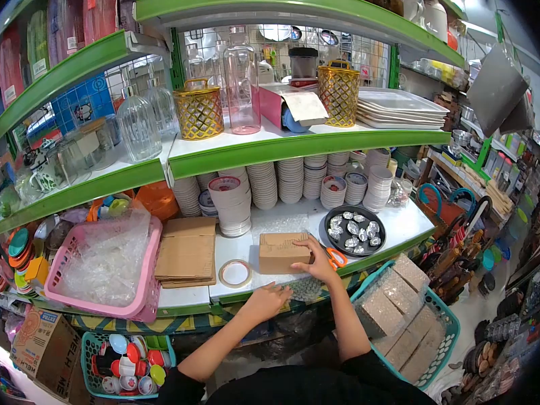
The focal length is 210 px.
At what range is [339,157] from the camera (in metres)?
0.688

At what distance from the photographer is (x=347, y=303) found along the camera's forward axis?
0.431 metres

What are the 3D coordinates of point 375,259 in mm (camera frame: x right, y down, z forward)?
(346, 183, 591)

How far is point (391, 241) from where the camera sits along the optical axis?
60.0 cm

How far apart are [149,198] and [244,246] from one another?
16.25 inches

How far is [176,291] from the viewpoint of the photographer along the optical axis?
500 mm

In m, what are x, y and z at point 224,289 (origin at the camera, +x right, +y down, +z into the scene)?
(-0.121, 0.238, 0.517)

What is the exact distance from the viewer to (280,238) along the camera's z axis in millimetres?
549

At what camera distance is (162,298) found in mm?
480

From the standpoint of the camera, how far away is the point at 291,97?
1.180 ft

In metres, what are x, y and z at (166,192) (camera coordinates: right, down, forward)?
(-0.402, -0.038, 0.733)

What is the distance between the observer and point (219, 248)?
62.3 cm

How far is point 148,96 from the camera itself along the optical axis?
1.146 feet

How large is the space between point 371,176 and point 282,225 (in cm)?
36.2

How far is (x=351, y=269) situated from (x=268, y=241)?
27.3 centimetres
